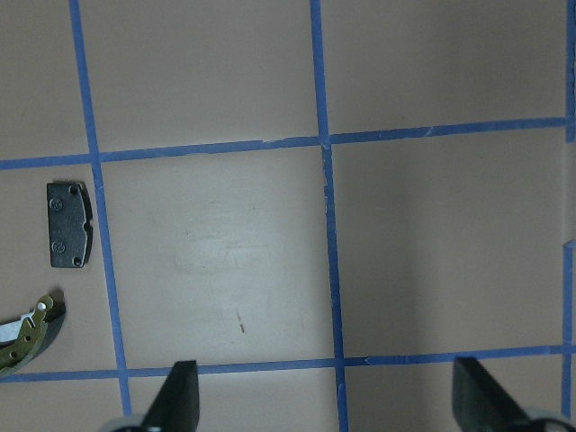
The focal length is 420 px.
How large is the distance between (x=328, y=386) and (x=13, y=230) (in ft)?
1.243

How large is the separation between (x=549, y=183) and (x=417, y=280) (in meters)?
0.163

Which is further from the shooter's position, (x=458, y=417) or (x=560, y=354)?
(x=560, y=354)

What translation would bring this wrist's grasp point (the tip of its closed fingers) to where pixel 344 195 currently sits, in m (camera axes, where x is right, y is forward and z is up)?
(0.043, 0.268, 0.080)

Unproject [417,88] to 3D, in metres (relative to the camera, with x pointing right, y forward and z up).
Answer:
(0.125, 0.411, 0.127)

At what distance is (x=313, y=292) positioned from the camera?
1.455 feet

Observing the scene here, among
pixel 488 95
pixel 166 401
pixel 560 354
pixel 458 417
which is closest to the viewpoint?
pixel 166 401

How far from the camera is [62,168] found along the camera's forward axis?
1.430ft

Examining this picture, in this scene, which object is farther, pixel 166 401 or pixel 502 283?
pixel 502 283

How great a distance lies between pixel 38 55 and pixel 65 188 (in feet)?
0.449

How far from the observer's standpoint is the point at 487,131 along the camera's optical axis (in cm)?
41.4

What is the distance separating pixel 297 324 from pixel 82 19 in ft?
1.250

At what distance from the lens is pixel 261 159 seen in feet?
1.400

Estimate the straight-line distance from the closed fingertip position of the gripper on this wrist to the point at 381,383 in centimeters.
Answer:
33.1

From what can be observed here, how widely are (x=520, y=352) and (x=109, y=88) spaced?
20.05 inches

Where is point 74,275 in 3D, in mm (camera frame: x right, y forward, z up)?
(-234, 451, -63)

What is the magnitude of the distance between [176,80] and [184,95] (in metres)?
0.017

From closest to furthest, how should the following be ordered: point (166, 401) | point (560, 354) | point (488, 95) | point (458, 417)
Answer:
point (166, 401) → point (458, 417) → point (488, 95) → point (560, 354)

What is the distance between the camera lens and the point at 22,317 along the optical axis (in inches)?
17.52

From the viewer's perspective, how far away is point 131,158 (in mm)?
432

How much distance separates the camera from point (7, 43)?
42.1 centimetres

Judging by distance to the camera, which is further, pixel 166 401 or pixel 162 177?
pixel 162 177

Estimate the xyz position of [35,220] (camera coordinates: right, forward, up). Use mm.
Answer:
(-272, 445, -3)

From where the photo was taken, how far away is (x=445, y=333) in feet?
1.457

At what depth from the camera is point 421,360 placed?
0.449 metres

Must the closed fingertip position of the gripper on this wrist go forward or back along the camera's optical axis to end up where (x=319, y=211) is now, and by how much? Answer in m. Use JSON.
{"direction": "forward", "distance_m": 0.271}

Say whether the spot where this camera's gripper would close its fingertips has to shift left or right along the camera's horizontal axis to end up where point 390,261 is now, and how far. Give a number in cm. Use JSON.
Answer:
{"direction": "right", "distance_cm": 9.2}
